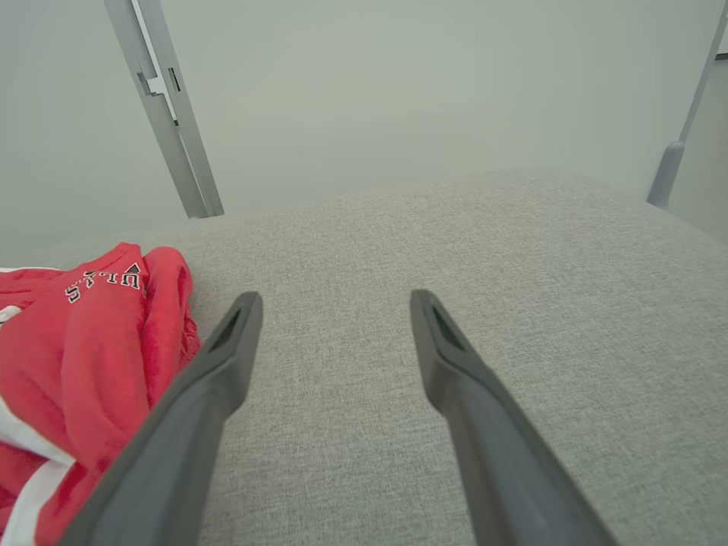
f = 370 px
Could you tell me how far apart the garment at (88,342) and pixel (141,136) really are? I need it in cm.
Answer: Approximately 60.4 centimeters.
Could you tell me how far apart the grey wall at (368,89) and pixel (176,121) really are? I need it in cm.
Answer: Approximately 33.8 centimeters.
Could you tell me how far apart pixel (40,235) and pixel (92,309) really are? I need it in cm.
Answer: Approximately 71.8 centimeters.
